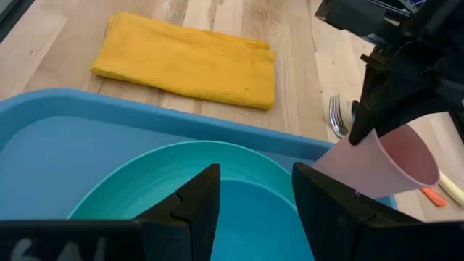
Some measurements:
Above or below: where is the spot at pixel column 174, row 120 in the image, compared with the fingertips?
above
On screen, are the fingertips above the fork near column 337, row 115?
nope
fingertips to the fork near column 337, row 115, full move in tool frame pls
right: 15.0 cm, then down: 4.8 cm, then forward: 25.1 cm
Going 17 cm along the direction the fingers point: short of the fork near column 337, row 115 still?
yep
